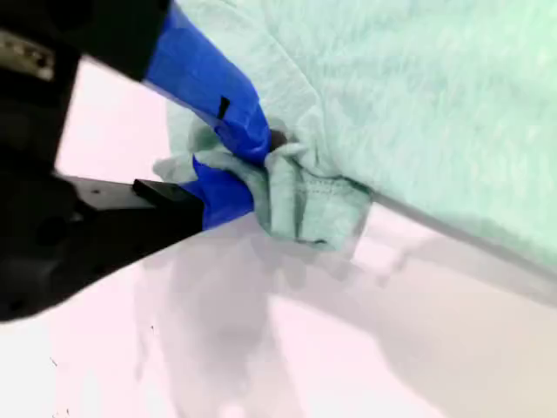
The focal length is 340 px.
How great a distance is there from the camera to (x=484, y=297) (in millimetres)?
60

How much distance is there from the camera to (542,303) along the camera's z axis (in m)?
0.055

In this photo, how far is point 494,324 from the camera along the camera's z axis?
5.9 cm

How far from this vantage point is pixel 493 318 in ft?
0.194
